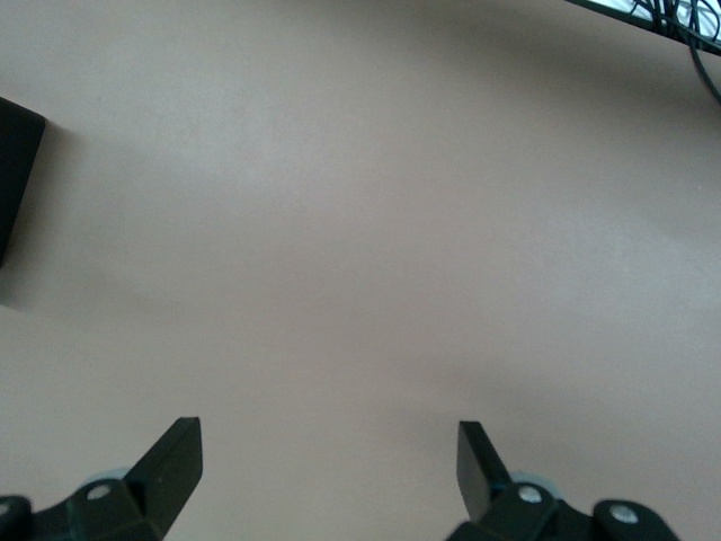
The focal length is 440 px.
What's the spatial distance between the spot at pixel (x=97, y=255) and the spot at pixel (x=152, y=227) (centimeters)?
About 8.5 centimeters apart.
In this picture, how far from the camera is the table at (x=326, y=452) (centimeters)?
Roughly 58.7 centimeters.
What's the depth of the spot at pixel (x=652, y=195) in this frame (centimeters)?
Approximately 55.0 centimeters.
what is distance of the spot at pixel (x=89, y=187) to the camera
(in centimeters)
56.9 centimeters.
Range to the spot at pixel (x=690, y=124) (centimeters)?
Its depth is about 54.3 centimeters.
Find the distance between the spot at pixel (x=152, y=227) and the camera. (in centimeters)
Approximately 57.1 centimeters.
